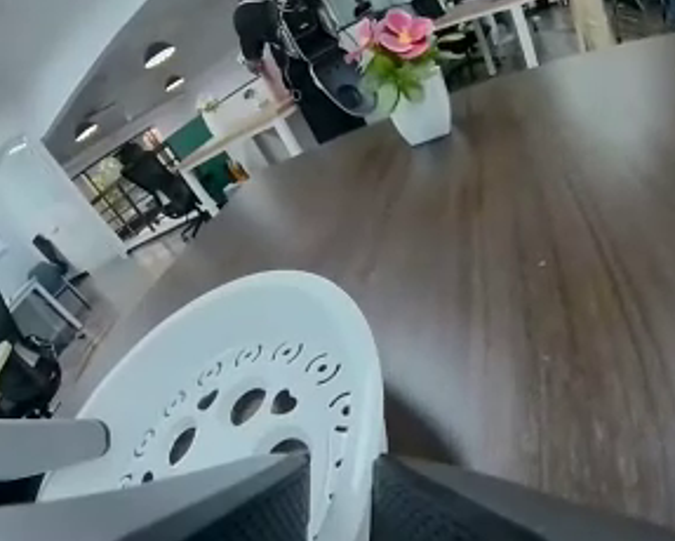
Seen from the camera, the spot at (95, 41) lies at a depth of 284.7 cm.
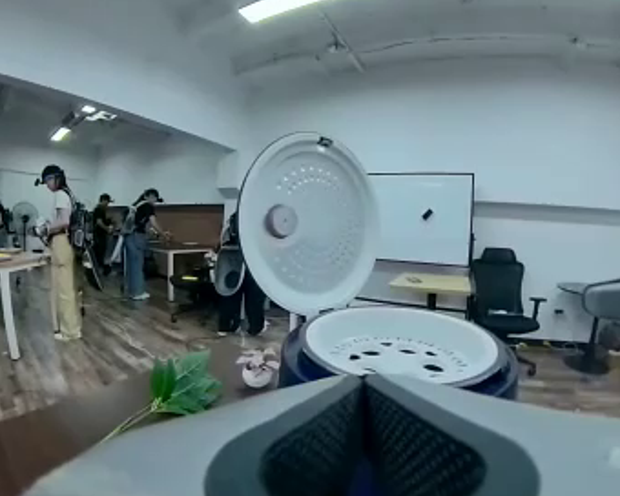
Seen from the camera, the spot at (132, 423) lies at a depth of 40.1 cm.
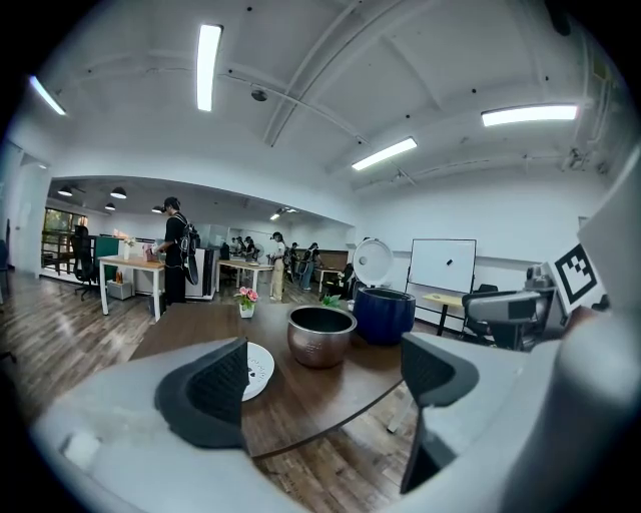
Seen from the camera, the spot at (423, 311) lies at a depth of 270.7 cm.
